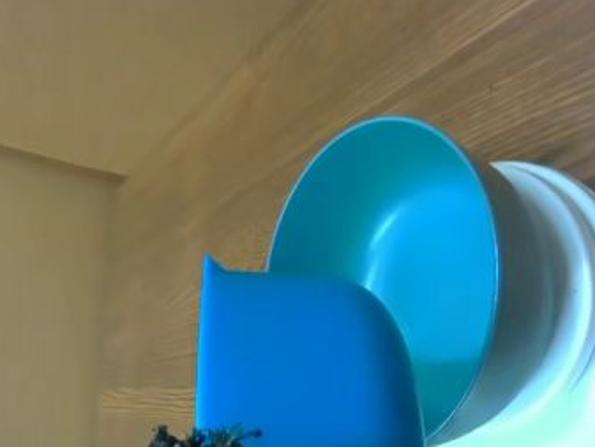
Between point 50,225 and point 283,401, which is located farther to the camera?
point 50,225

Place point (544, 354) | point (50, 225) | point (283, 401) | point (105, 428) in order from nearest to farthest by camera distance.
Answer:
point (283, 401) < point (544, 354) < point (105, 428) < point (50, 225)

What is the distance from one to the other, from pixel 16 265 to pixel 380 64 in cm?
69.5

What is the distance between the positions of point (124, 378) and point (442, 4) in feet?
2.17

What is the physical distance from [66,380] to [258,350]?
92.2cm

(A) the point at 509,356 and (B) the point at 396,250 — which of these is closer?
(A) the point at 509,356

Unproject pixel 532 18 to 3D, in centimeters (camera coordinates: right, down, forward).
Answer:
(13.4, -11.9, 36.4)

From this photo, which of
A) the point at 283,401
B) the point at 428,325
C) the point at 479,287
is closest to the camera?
the point at 283,401

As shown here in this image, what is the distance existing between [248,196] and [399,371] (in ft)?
1.63

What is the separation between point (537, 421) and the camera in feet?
0.92

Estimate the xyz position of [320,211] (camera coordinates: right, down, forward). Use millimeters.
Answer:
(12, -7, 353)

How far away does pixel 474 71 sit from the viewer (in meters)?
0.39

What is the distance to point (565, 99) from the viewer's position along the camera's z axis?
13.23 inches

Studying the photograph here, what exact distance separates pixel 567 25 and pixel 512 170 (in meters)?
0.09

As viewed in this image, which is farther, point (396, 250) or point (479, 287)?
point (396, 250)

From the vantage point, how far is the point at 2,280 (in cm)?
86.7

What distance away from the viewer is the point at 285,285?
12.9cm

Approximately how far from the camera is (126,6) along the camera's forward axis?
22.81 inches

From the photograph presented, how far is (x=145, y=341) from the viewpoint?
77.7 cm

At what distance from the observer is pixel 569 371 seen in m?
0.27

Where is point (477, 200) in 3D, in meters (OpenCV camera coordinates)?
(0.091, -0.011, 0.313)

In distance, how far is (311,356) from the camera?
0.11 metres

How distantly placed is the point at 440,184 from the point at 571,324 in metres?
0.10
